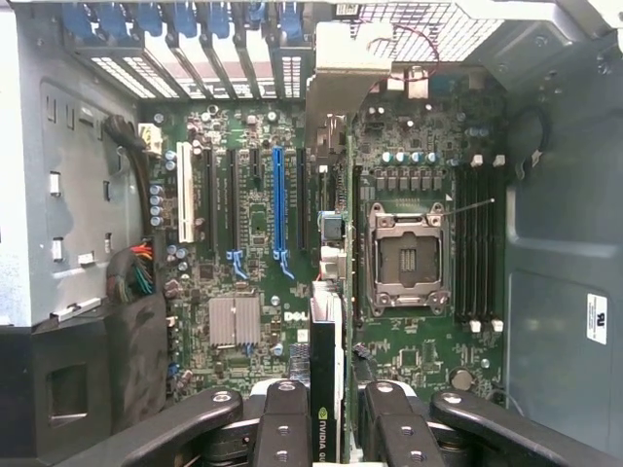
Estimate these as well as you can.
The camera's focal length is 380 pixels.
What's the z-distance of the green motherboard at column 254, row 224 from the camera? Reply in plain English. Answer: Looks like 34.4 centimeters.
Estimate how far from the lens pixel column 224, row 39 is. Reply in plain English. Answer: 23.0 centimeters, roughly.
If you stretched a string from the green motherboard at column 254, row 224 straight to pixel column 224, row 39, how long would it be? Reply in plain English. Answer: Estimated: 15.7 centimeters.
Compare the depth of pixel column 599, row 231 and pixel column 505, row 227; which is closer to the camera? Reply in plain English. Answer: Pixel column 599, row 231 is closer.
